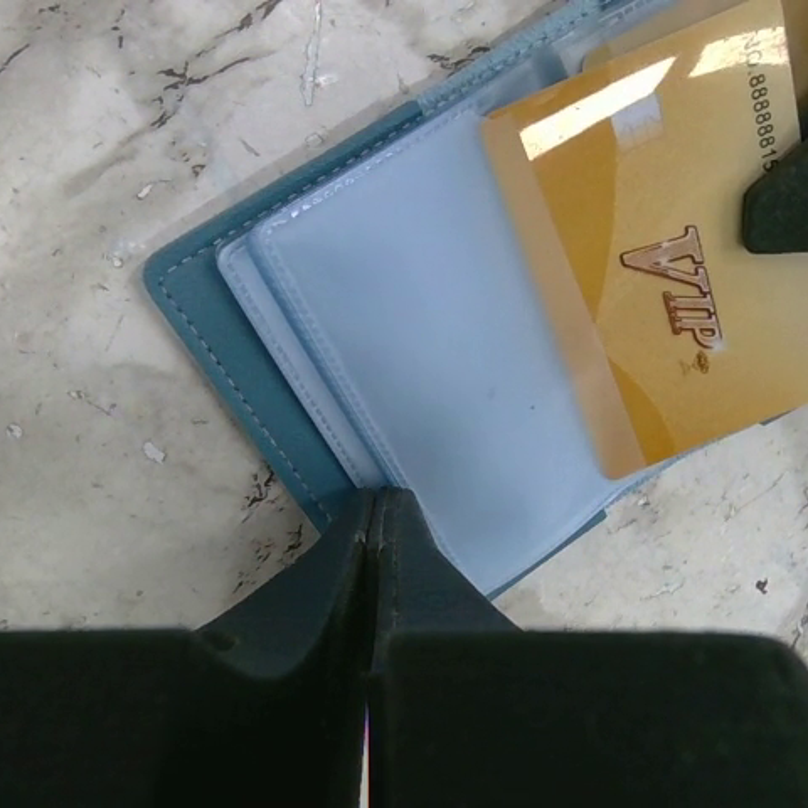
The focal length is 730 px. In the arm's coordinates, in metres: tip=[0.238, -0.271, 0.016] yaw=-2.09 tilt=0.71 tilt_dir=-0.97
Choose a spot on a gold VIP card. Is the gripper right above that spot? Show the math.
Gold VIP card: pixel (632, 150)
Going straight down, the gripper lands at: (369, 493)
Error right in the image ≈ 0.047 m
Error up in the image ≈ 0.068 m
Image right, in the arm's axes = (cos(yaw), sin(yaw)) = (cos(-2.09), sin(-2.09)) = (-0.496, -0.868)
Image up, in the arm's axes = (-sin(yaw), cos(yaw)) = (0.868, -0.496)
Move = error right × image right + error up × image up = 0.047 × (-0.496, -0.868) + 0.068 × (0.868, -0.496) = (0.036, -0.075) m
Target = tip + move = (0.238, -0.271) + (0.036, -0.075) = (0.274, -0.346) m
Length of the move = √(0.036² + (-0.075)²) = 0.083 m
Lined up (within 0.02 m)? 0.083 ≥ 0.02, so no
